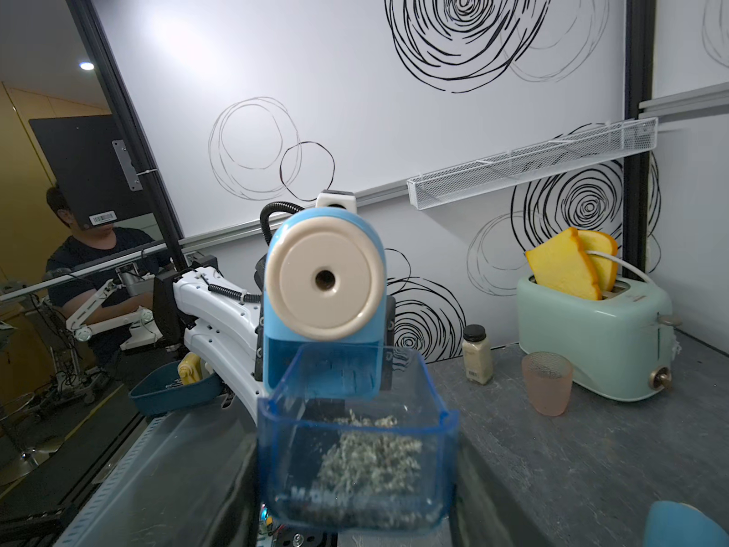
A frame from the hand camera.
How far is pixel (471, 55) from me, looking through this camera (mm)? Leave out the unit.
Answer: 612
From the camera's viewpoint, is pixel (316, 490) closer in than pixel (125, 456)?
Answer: Yes.
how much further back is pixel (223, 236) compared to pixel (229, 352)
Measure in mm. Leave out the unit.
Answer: 225
